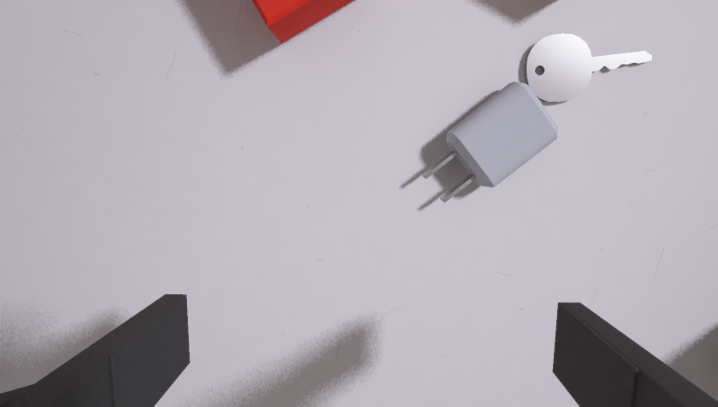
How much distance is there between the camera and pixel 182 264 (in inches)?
7.82

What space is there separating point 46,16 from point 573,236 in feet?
0.80

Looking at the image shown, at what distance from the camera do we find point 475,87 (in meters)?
0.19

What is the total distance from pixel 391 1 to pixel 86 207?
6.30 inches

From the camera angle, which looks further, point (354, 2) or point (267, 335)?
point (267, 335)

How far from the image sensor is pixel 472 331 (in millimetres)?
203

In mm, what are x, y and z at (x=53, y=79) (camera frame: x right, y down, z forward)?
(-130, -53, 186)

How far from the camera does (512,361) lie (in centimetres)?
20.6

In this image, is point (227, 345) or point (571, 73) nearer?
point (571, 73)

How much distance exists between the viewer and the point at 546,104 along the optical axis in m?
0.19

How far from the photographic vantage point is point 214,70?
0.18 meters

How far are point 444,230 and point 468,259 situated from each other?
18 millimetres

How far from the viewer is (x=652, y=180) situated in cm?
19.2

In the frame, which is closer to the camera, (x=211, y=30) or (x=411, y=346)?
(x=211, y=30)

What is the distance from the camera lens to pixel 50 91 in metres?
0.19

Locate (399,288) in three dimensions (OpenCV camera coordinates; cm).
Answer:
(1.8, 3.9, 20.0)

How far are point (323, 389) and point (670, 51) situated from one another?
0.702ft

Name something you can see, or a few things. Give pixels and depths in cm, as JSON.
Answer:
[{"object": "plug", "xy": [499, 137], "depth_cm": 17.2}, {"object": "key", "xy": [568, 66], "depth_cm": 18.2}]
